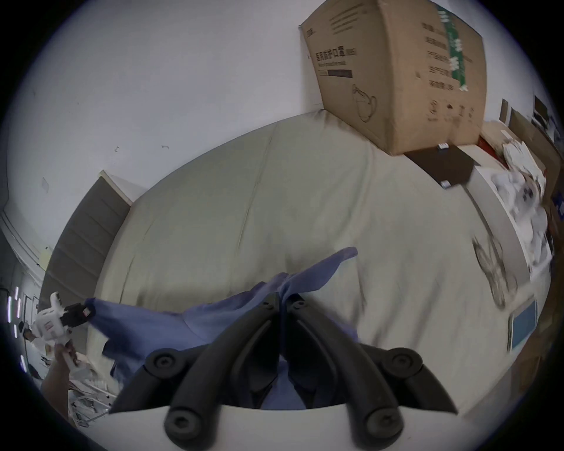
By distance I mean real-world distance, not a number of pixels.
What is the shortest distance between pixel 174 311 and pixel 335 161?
498 millimetres

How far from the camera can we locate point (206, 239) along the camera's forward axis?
35.6 centimetres

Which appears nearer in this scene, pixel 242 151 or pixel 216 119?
pixel 242 151

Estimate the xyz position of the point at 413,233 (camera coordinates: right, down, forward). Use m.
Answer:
(0.213, 0.013, 0.215)

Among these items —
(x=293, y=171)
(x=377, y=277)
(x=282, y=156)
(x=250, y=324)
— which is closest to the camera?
(x=250, y=324)

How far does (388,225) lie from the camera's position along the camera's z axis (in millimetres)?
240

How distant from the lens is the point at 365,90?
0.332 meters

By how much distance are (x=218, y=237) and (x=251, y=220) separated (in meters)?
0.083

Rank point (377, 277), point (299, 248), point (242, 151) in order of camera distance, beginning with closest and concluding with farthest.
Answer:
point (377, 277)
point (299, 248)
point (242, 151)

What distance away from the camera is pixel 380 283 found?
196 mm

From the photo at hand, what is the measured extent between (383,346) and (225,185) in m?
0.511

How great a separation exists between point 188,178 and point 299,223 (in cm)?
57.6

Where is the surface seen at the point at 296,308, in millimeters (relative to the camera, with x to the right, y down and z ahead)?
(8, 45, 83)

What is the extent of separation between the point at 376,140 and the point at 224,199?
456 mm

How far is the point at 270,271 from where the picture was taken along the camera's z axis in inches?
10.30

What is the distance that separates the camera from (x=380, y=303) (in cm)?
18.1

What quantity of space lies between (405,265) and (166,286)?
0.472 m

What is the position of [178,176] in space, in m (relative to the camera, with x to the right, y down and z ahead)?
(-0.515, -0.246, 0.705)

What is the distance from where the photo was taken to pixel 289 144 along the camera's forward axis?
1.629ft

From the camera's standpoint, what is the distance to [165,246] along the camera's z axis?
1.311 ft

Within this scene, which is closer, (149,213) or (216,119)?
(149,213)

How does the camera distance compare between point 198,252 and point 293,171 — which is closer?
point 198,252

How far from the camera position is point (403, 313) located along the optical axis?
160 millimetres
